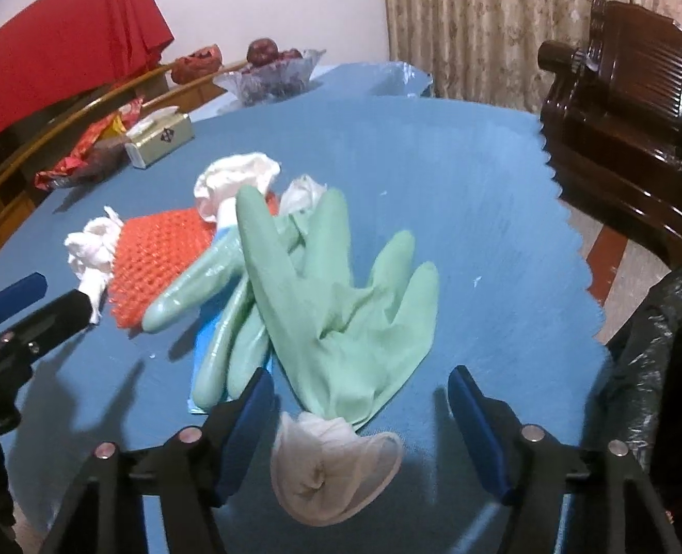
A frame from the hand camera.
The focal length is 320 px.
3D dist the surface at <274, 406> to the surface at <384, 146>	28.0 cm
straight-line distance the surface at <541, 376> to the surface at <315, 36>	224.2 cm
estimated 3D distance, the surface at <351, 140> to the surface at <332, 40>	201.7 cm
the surface at <304, 100> depth (from camera)	51.4 cm
the surface at <541, 376> depth	12.4 cm
